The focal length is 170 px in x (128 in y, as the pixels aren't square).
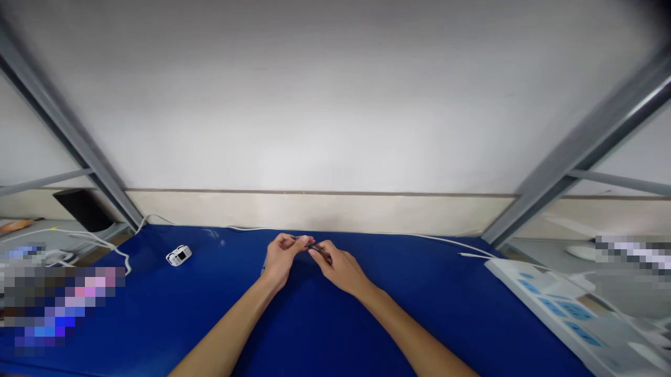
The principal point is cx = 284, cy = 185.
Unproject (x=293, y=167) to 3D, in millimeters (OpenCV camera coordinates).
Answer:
(25, -66, 475)

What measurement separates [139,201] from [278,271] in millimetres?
569

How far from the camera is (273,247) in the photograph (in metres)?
0.390

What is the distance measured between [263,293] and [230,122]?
0.540 meters

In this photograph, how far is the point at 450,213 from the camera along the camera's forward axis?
47.8 centimetres

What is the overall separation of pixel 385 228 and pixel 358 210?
133 mm

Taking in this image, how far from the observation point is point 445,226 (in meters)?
0.502

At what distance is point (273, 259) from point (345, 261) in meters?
0.153

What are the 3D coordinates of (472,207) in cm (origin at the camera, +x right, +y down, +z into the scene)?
(51.7, 8.2, 46.2)

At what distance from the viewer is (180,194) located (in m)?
0.539

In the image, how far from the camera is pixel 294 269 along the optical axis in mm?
443

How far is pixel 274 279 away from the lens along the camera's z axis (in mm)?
330

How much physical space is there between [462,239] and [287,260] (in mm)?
559

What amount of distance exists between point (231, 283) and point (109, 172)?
0.625 meters

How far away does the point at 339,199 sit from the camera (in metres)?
0.475

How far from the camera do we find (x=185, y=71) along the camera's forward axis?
43.9cm

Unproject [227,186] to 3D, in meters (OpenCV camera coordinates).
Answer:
(-0.172, 0.008, 0.505)

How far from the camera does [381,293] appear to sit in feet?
1.047
